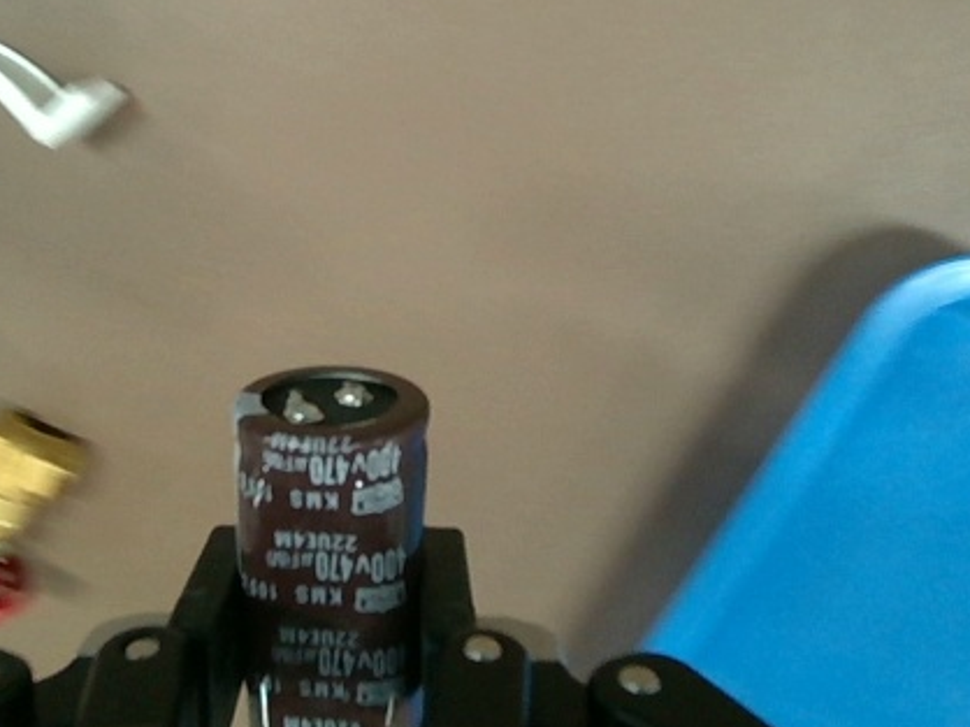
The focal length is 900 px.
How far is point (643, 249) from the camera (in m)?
0.315
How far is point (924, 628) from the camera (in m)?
0.333
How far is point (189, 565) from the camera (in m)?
0.367
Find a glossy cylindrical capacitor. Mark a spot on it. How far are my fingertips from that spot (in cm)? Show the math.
Where the fingertips would meet: pixel (333, 610), depth ≈ 16.4 cm
Glossy cylindrical capacitor: pixel (333, 456), depth ≈ 12.3 cm
Forward = object depth − fingertip depth = 12.3 − 16.4 = -4.1 cm
Right of the fingertips ≈ 0.3 cm
Down from the fingertips ≈ -3.7 cm
Distance = √(forward² + right² + down²) = √((-4.1)² + 0.3² + (-3.7)²) = 5.5 cm
